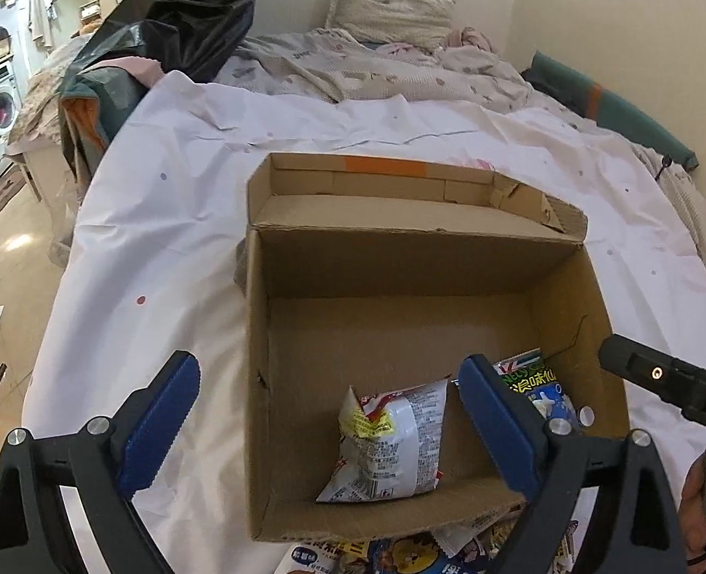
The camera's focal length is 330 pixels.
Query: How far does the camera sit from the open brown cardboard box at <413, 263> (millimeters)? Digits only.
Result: 247
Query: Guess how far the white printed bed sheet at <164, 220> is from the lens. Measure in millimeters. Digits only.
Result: 333
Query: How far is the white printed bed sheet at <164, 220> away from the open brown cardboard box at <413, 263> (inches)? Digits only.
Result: 11.0
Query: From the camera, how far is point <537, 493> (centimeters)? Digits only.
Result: 5.2
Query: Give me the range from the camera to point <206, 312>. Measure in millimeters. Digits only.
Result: 295
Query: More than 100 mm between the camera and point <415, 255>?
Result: yes
